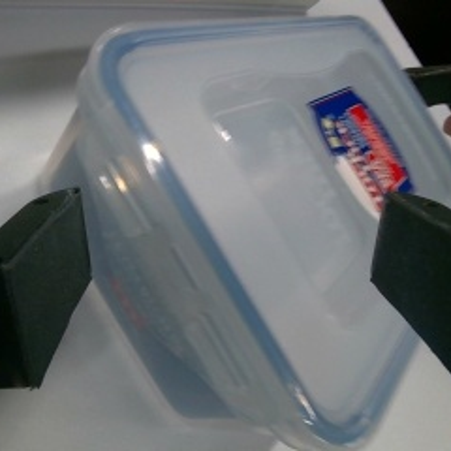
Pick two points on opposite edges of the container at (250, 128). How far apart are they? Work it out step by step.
Actual size: about 11.9 cm
Edge pixels: (160, 26), (385, 404)
Apparent size = sqrt((385 - 160)^2 + (404 - 26)^2) = 440 px
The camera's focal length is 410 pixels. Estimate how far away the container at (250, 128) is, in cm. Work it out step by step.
Depth = focal length * actual size / apparent size = 410 * 11.9 / 440 = 11.1 cm
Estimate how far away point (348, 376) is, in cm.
10.7
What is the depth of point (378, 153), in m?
0.158
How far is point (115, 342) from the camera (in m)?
0.143
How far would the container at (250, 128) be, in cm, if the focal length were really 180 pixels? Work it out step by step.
Depth = focal length * actual size / apparent size = 180 * 11.9 / 440 = 4.9 cm
